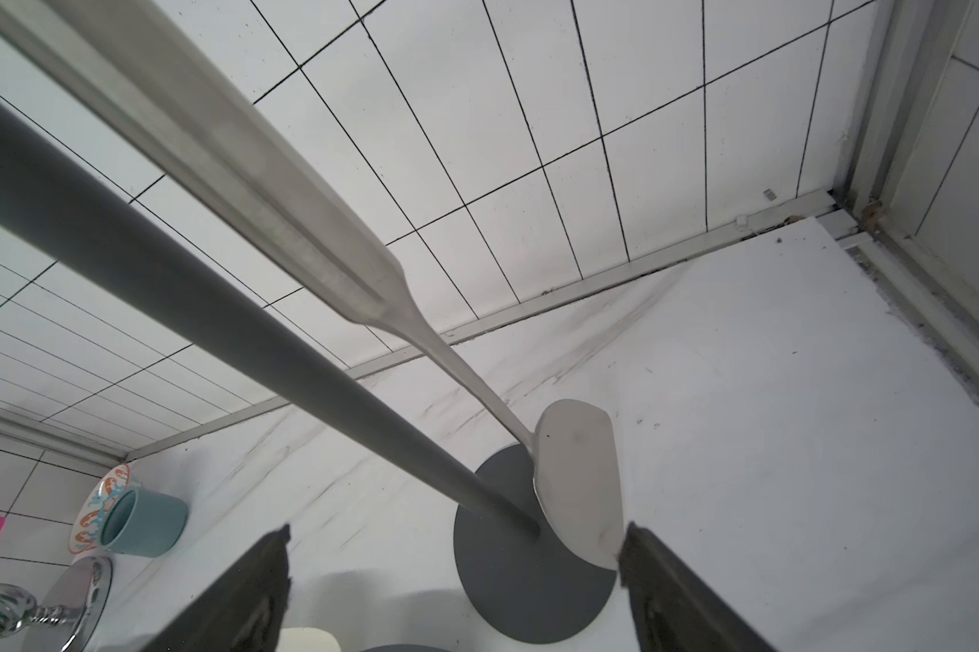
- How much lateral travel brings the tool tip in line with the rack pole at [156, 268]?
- Left 7.2 cm.
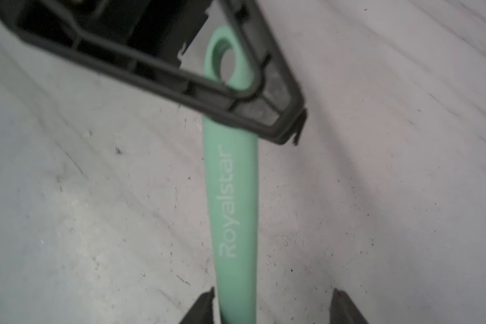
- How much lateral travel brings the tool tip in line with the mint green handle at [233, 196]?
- Left 1.3 cm.
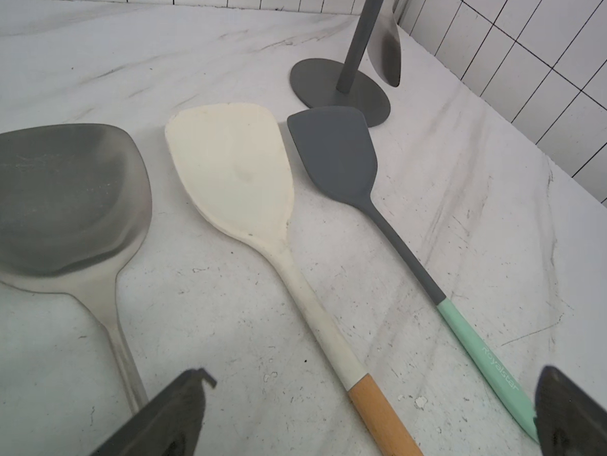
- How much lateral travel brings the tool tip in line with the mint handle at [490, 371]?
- Right 10.2 cm.
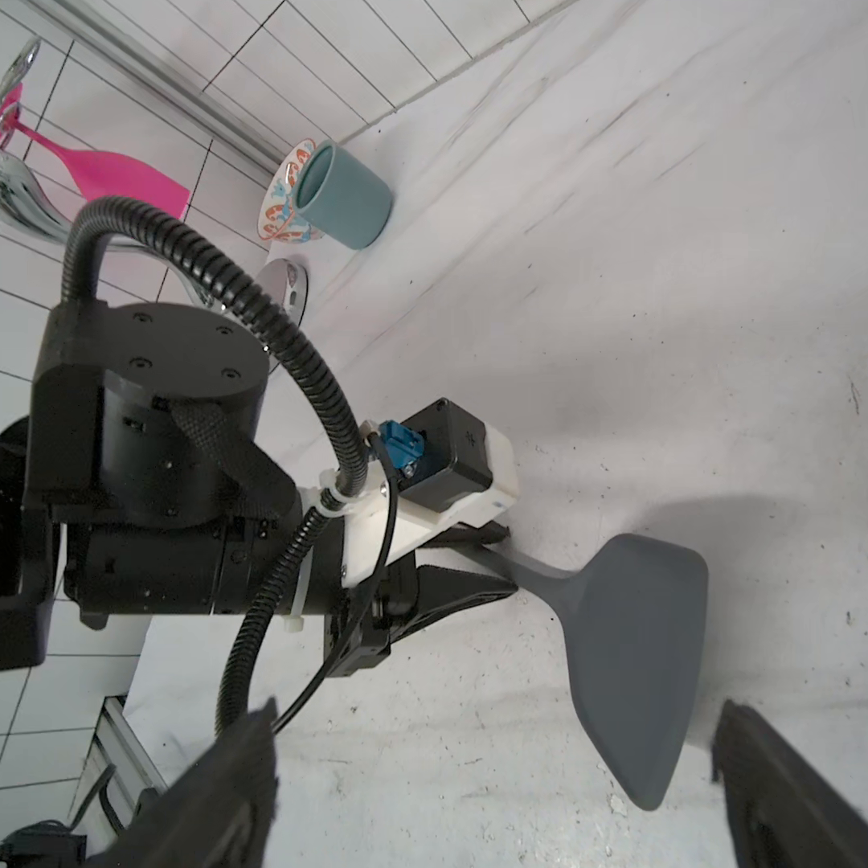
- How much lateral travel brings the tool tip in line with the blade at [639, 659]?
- Right 6.2 cm.
